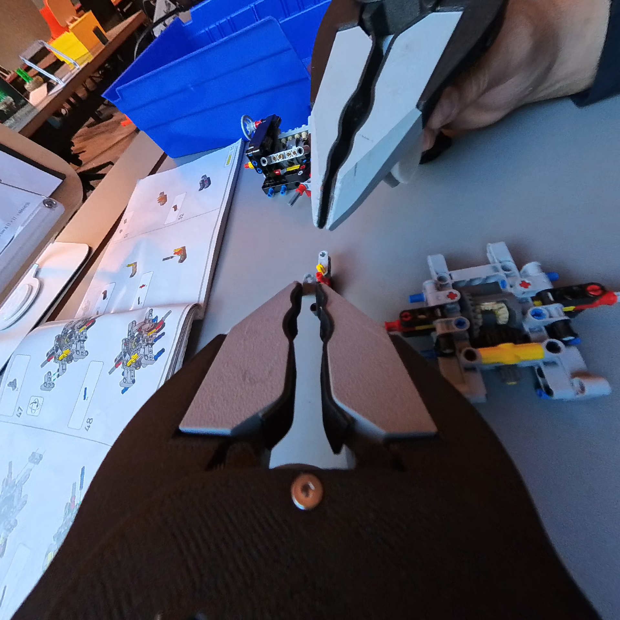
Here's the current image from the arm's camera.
Quick check: how far is the open manual at pixel (151, 234) from the black build at pixel (278, 157)?
1) 7.6 inches
2) 3.9 inches
1
At what distance from the camera does the black build at pixel (278, 157) appear?
1) 2.5 inches
2) 9.9 inches
3) 1.2 inches
4) 4.9 inches
2
Say which is nearer to the lens: the grey worktop at pixel (436, 208) or the blue bin at pixel (218, 84).
1) the grey worktop
2) the blue bin
1
